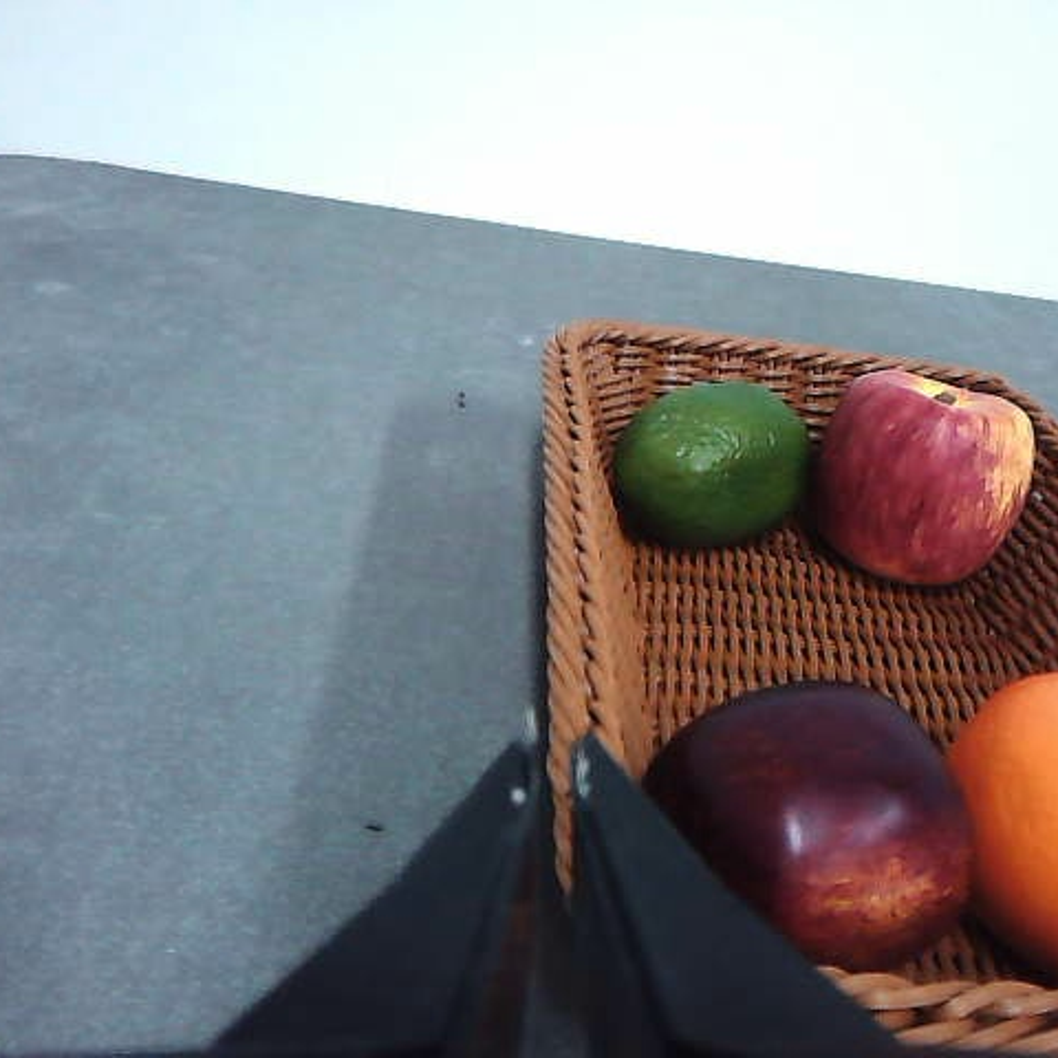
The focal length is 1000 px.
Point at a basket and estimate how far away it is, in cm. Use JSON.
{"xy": [801, 629], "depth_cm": 33.8}
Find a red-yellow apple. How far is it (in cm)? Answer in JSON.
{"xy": [922, 472], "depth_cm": 33.0}
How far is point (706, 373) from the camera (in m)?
0.406
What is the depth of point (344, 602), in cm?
33.1
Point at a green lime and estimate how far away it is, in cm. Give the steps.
Position in the image: (713, 463)
Opposite edges: (613, 471), (807, 457)
Size in the image = √((807 − 613)² + (471 − 457)²) = 195 px
Actual size ≈ 7.0 cm
Depth = focal length × actual size / size in the image = 1000 × 7.0 / 195 = 35.9 cm
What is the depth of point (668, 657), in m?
0.311
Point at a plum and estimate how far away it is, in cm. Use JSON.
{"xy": [823, 818], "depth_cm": 19.3}
